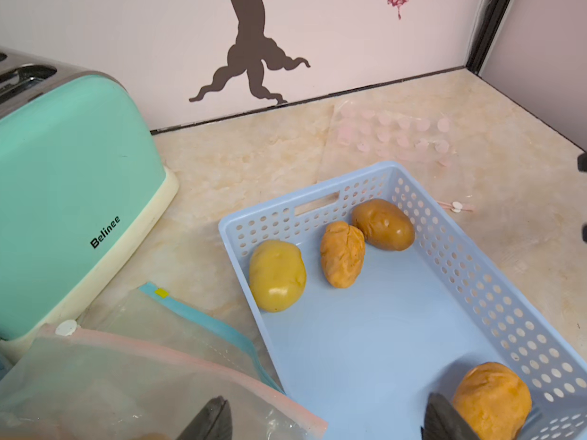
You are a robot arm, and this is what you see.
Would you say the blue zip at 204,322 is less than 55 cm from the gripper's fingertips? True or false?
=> true
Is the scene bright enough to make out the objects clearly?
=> Yes, the scene is brightly and evenly lit, so the objects are easy to make out.
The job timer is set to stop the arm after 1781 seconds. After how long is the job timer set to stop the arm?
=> It is set to stop the arm after 1781 seconds.
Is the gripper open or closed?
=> The gripper is open, with its two black fingers spread apart.
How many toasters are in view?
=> Just one
